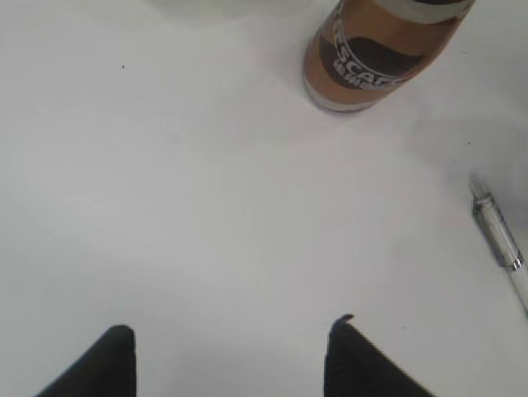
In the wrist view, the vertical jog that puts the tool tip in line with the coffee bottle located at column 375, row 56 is 62 millimetres up.
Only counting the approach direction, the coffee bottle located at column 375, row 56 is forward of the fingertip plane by 164 millimetres.
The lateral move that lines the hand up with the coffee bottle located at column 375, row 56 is 72 millimetres to the right.
